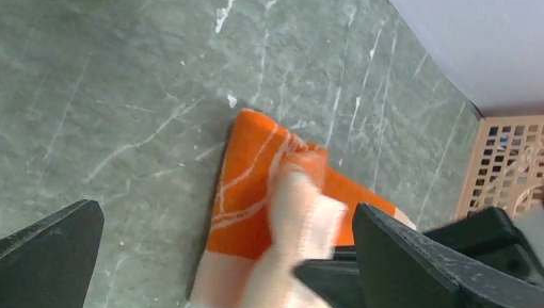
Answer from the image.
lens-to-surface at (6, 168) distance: 29.8 centimeters
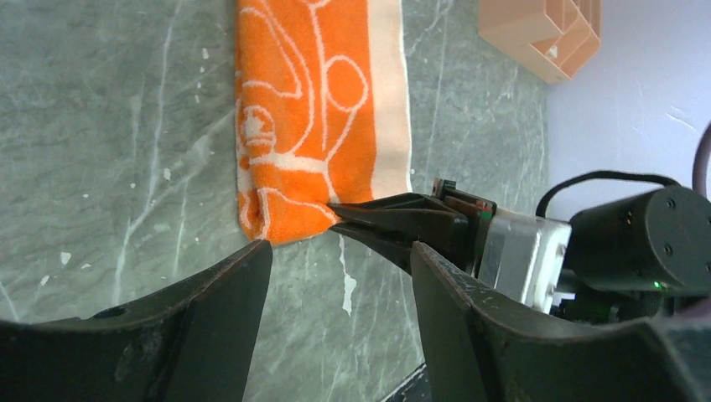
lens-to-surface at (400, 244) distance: 25.6 centimeters
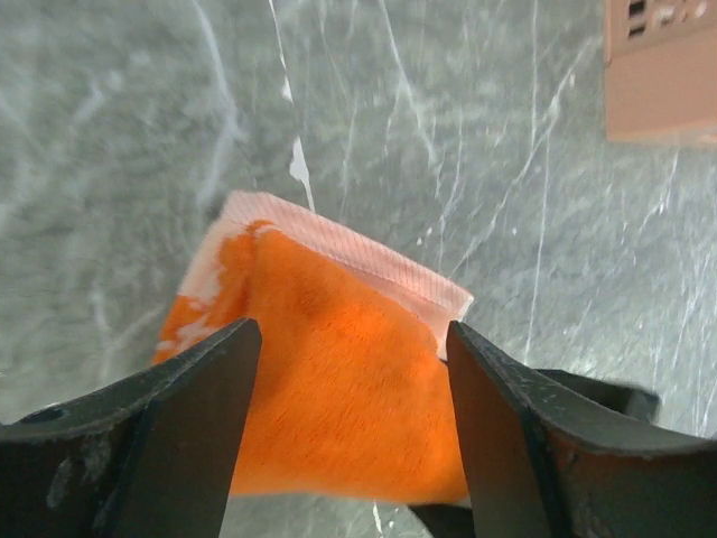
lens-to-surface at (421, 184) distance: 29.8 centimeters
